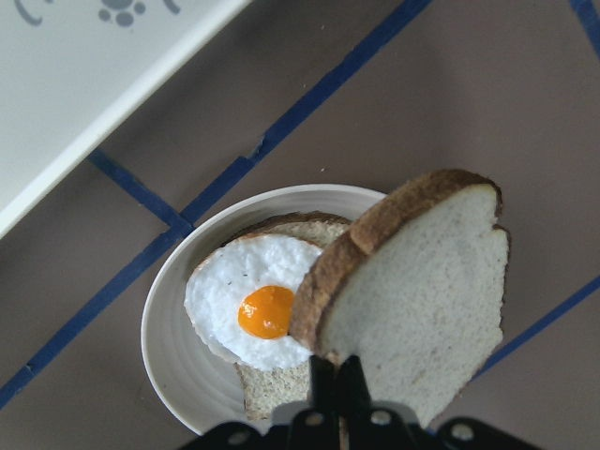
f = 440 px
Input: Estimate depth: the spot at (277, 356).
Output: 26.2 centimeters
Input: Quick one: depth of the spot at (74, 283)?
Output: 25.6 centimeters
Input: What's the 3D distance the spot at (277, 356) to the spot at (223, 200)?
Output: 9.9 centimeters
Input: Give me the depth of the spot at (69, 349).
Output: 27.4 centimeters
